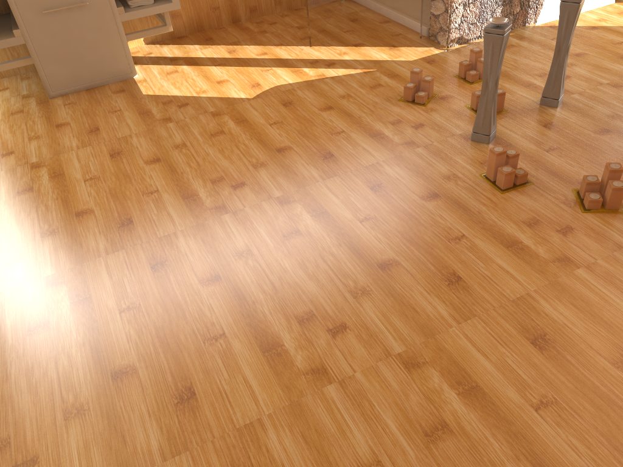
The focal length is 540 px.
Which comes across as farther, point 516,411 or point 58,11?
point 58,11

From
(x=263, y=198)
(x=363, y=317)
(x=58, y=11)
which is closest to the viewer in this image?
(x=363, y=317)

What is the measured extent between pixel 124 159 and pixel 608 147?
6.49 ft

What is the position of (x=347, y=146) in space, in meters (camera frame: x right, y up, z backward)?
(0.15, 0.36, -2.26)

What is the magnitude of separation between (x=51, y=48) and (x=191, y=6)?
3.31ft

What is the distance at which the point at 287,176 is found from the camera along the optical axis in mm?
2131

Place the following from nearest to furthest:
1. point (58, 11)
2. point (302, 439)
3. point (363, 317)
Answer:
point (302, 439) → point (363, 317) → point (58, 11)

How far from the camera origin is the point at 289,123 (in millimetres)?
2463

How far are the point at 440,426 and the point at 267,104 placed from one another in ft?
5.99

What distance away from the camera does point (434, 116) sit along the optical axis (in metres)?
2.40

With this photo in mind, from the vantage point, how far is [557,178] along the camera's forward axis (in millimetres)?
1966

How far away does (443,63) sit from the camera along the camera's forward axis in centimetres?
282

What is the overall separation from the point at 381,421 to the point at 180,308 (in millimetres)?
694

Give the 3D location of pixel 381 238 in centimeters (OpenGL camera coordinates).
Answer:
(23, -2, -179)

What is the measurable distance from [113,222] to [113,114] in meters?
0.93

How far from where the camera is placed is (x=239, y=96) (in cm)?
273

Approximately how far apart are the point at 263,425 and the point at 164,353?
375 millimetres

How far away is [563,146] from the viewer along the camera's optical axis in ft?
6.97

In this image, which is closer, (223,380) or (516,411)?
(516,411)

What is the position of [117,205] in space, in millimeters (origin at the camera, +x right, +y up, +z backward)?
(-746, 109, -2076)

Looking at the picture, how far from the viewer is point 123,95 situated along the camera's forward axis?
2.86 m

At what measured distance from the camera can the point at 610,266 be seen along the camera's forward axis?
1.61 metres
